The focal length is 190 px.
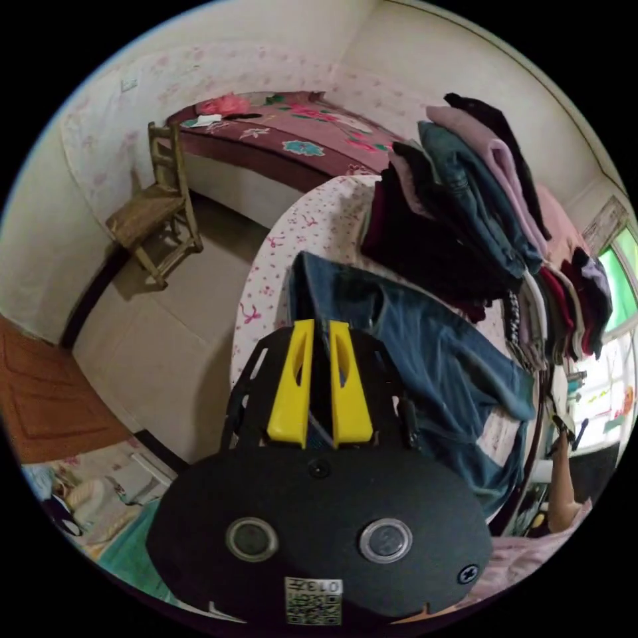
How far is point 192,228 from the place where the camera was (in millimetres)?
841

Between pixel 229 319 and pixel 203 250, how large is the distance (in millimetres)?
555

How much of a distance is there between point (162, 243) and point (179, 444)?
131.1 cm

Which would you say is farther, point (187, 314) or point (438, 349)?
point (187, 314)

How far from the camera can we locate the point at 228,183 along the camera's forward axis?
0.794 m

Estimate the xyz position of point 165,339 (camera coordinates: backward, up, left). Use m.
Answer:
(-0.850, -0.093, 0.902)

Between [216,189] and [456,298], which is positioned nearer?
[456,298]

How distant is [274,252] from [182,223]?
53.93 inches

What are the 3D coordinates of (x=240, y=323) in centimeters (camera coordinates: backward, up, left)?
(-23.5, 0.0, 11.0)

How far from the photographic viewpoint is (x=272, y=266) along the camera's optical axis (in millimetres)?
275

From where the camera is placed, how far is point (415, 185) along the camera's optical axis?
0.624 feet

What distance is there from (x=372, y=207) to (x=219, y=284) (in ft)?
3.325

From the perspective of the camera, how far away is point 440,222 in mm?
228

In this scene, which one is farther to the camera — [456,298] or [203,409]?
[203,409]

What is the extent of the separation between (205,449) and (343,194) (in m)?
1.245

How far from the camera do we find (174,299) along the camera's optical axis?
3.056ft

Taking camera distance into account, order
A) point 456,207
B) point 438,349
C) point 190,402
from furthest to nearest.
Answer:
point 190,402
point 438,349
point 456,207

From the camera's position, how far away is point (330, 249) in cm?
31.9

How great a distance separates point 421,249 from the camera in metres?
0.278

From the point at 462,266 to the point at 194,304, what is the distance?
1.230 m

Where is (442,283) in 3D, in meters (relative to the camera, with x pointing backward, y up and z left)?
(-0.330, 0.082, -0.245)

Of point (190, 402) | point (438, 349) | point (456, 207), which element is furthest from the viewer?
point (190, 402)

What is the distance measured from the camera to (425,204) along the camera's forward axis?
0.209m
